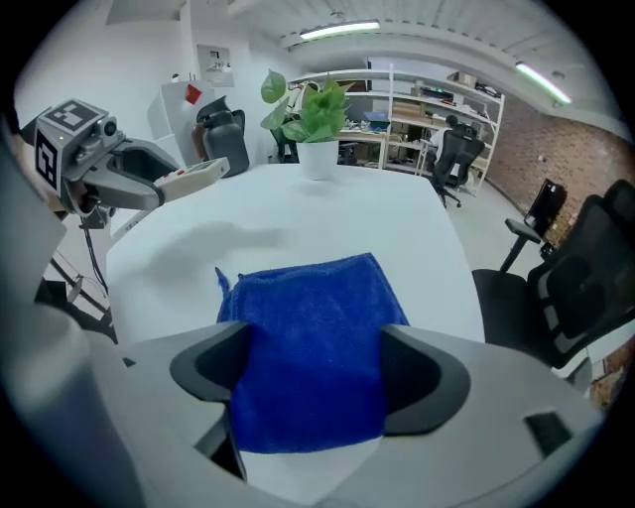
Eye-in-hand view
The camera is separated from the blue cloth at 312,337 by 4.1 inches.
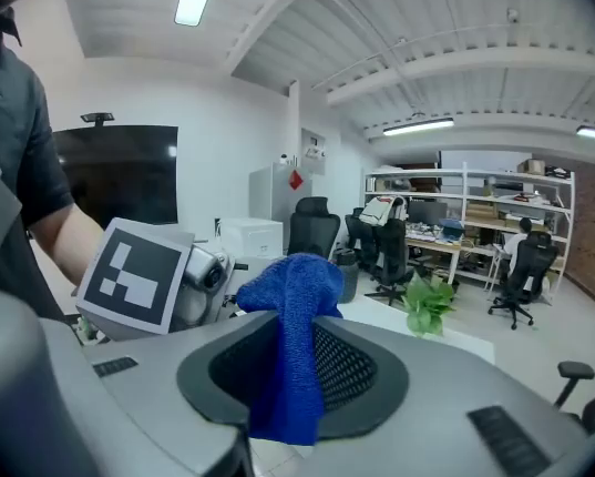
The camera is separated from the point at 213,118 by 54.5 inches.
